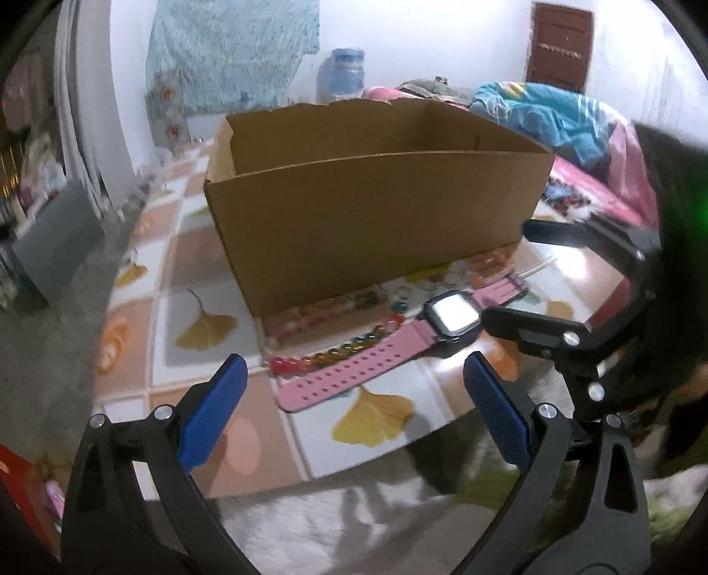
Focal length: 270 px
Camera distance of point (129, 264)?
23.3 cm
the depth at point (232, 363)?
9.7 cm
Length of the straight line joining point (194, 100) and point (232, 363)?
226.0 cm
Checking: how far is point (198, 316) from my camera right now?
19.5 cm
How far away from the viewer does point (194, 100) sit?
143.4 cm
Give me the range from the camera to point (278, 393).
15.7 cm
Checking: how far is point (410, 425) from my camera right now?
14.8 cm
